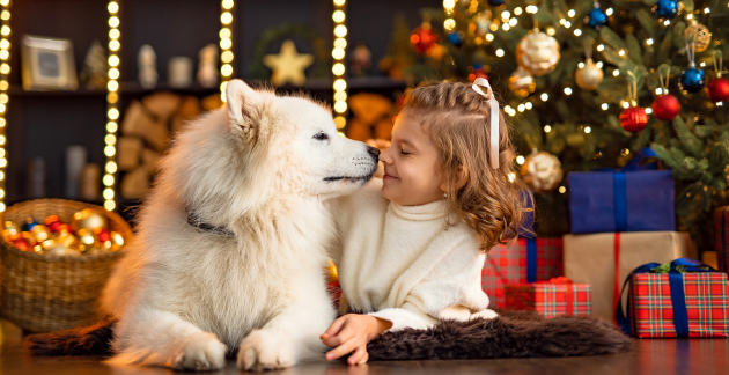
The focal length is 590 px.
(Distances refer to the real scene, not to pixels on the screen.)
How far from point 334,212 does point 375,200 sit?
0.14 meters

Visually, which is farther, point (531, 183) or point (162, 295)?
point (531, 183)

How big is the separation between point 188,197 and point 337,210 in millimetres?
514

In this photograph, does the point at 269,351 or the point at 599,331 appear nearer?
the point at 269,351

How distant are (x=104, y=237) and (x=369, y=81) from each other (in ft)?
7.53

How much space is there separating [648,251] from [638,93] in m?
0.76

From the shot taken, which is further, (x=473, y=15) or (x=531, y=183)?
(x=473, y=15)

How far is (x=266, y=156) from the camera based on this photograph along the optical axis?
1.52 m

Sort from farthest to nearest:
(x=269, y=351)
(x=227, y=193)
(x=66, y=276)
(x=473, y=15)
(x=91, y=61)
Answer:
(x=91, y=61) → (x=473, y=15) → (x=66, y=276) → (x=227, y=193) → (x=269, y=351)

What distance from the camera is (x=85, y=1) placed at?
15.9 ft

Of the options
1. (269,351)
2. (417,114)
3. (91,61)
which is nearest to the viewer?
(269,351)

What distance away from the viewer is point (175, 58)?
15.6 ft

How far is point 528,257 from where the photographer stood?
8.70 ft

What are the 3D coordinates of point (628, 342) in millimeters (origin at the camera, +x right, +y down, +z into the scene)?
(783, 458, 1743)

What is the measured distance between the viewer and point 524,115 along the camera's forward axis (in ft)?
9.70

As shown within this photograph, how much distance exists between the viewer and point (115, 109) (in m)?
4.52

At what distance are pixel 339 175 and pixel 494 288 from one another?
126cm

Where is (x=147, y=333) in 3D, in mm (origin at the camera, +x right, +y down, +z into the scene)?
(-518, 349, 1403)

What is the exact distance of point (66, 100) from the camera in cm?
475

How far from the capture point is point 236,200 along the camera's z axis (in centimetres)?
149

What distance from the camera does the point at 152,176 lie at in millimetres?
4547

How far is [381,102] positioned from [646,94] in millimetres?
2105

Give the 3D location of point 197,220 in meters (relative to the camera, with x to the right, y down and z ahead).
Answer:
(-0.43, 0.08, 1.50)
